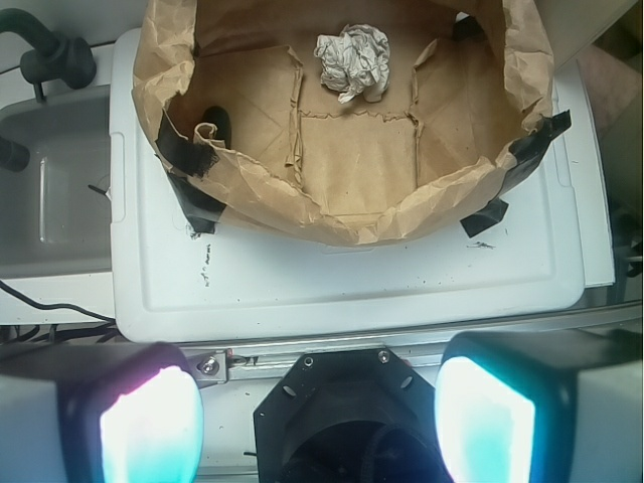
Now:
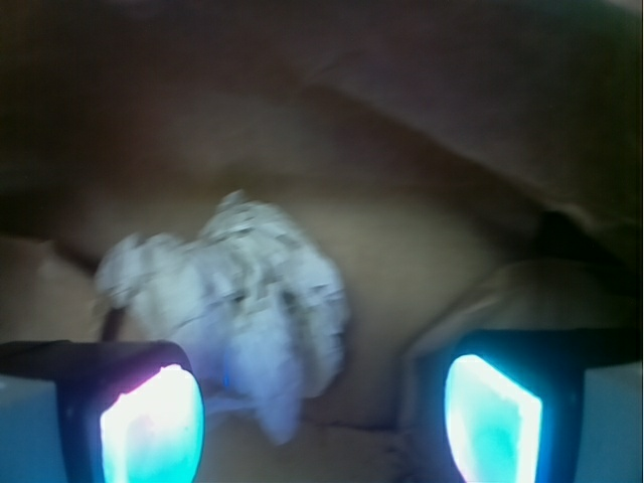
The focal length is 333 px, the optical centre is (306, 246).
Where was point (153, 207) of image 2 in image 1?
[311, 42]
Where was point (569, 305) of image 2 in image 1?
[468, 56]
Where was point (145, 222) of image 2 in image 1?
[309, 48]
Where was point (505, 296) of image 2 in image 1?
[444, 56]
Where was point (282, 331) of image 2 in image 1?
[373, 52]
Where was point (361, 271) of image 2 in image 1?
[391, 57]
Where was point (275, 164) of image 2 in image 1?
[356, 19]
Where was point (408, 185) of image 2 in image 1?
[403, 23]
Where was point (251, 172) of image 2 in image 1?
[347, 24]
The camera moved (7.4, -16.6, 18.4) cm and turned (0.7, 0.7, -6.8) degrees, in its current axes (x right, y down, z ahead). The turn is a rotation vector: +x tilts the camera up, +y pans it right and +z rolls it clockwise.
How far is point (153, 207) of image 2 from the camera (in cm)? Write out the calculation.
Same point in image 1: (311, 42)
Lens distortion: small
Without the rotation = (311, 42) rotated by (-0.7, -0.7, 6.8) degrees = (331, 49)
Disparity in x = 331 - 153 = 178 px
Pixels from centre = 331 - 306 = 25 px
Depth = (focal length * move right - pixels from centre * move ahead) / disparity = (333 * 7.4 - 25 * 18.4) / 178 = (2464.2 - 460) / 178 = 2004.2 / 178 = 11.3 cm
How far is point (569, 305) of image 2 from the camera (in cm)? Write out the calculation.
Same point in image 1: (468, 56)
Lens distortion: too large to triangulate
Depth ~ 10.1 cm
